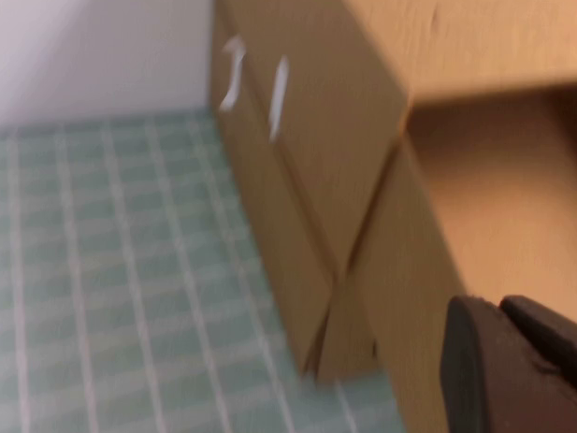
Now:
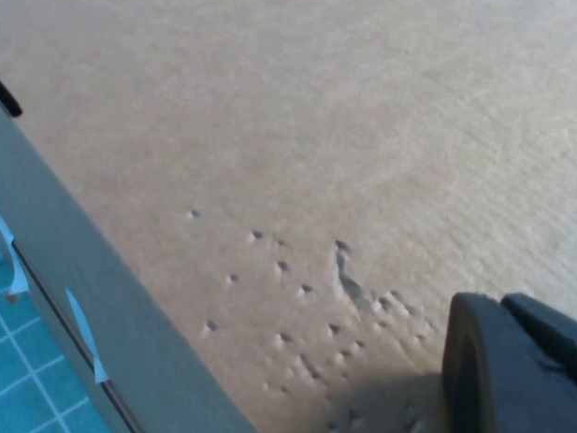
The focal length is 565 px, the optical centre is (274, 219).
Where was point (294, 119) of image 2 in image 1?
out of view
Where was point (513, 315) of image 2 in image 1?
on the gripper
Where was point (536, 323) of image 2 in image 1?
on the gripper
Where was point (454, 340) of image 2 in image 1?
on the gripper
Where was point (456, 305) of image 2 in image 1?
on the gripper
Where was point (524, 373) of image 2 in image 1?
on the gripper
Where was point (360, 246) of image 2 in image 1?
[458, 22]
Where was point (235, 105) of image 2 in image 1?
out of view
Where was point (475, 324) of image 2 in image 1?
on the gripper
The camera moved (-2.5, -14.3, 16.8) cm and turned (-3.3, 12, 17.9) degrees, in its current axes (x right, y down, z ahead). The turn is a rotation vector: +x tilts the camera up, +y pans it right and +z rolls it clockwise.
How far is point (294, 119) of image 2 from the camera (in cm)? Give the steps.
In image 1: out of view, so can't triangulate
Depth by eye ≈ 15.8 cm
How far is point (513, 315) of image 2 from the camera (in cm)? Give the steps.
In image 1: it moves with the camera, so can't triangulate
Depth by eye ≈ 10.6 cm
